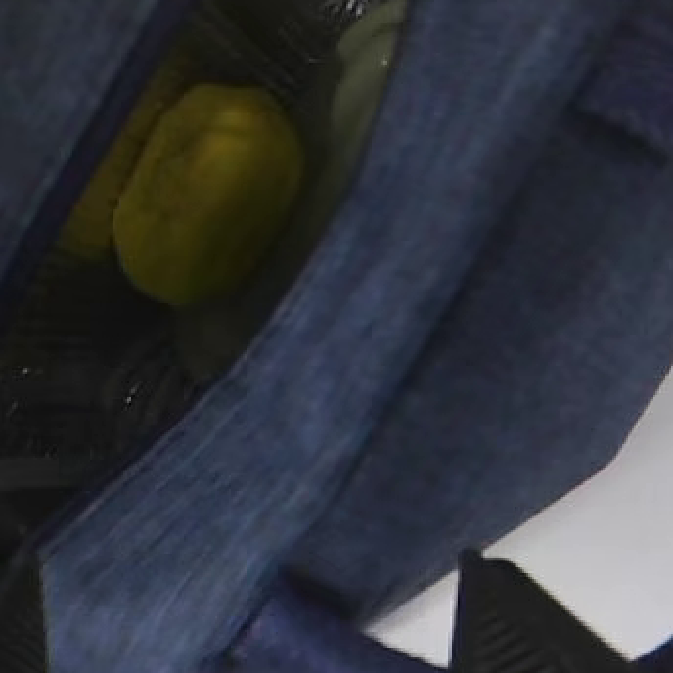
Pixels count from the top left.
Toward which side of the frame must the lemon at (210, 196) be moved to get to the bag at (456, 343)? Say left or right. right
Which vertical direction in the frame gets the bag at (456, 343) over to the lemon? up
Camera-relative depth: does the lemon move closer or farther to get to the bag at (456, 343)? closer
